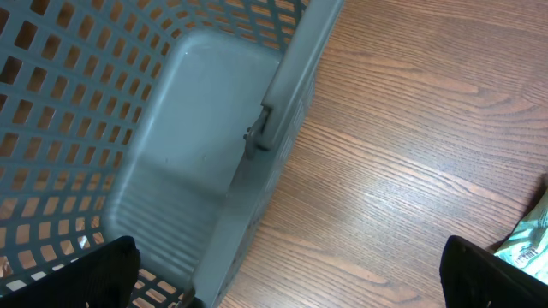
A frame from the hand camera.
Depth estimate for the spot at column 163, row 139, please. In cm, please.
42.5 cm.
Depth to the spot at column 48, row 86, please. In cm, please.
27.6 cm.
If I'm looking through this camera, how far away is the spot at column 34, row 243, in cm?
30.1 cm.
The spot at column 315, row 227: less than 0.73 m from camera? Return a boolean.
True
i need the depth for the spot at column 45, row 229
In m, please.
0.315 m.
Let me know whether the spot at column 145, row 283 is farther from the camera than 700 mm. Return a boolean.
False
